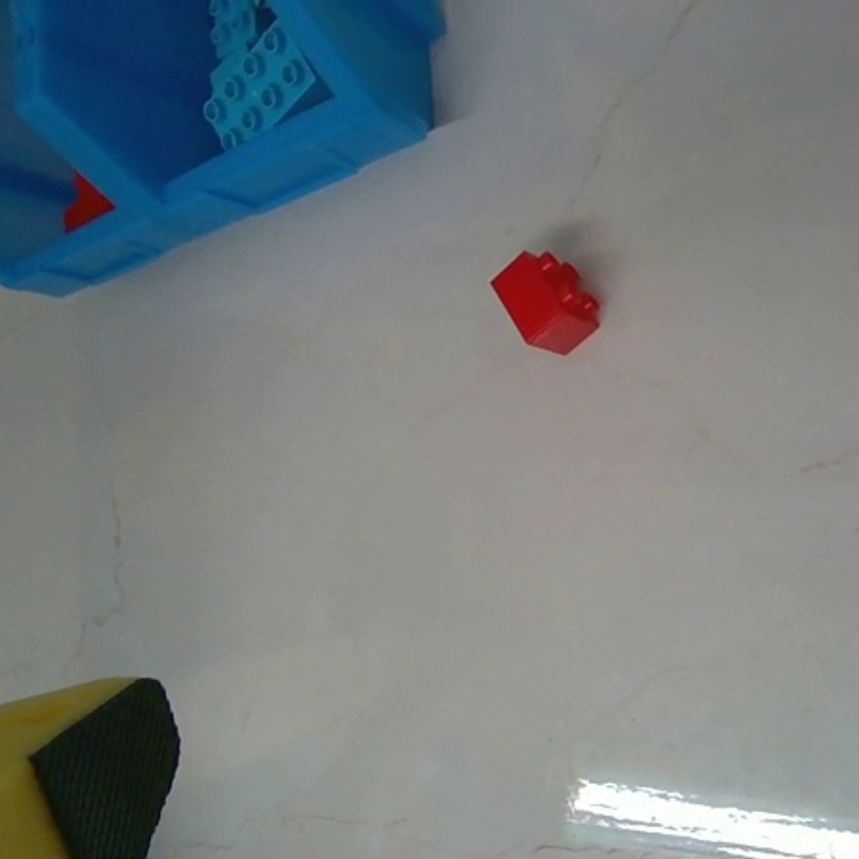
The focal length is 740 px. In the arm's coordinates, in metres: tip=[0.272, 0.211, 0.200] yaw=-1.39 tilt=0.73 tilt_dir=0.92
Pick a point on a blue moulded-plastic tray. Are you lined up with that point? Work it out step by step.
Blue moulded-plastic tray: pixel (44, 89)
Spot straight below the gripper: (815, 577)
Error right in the image ≈ -0.297 m
Error up in the image ≈ 0.202 m
Image right, in the arm's axes = (cos(yaw), sin(yaw)) = (cos(-1.39), sin(-1.39)) = (0.180, -0.984)
Image up, in the arm's axes = (-sin(yaw), cos(yaw)) = (0.984, 0.180)
Move = error right · image right + error up · image up = -0.297 · (0.180, -0.984) + 0.202 · (0.984, 0.180) = (0.145, 0.329) m
New position = tip + move = (0.272, 0.211) + (0.145, 0.329) = (0.417, 0.540) m
Distance to move = √(0.145² + 0.329²) = 0.360 m
Lined up (within 0.02 m)? 0.360 ≥ 0.02, so no
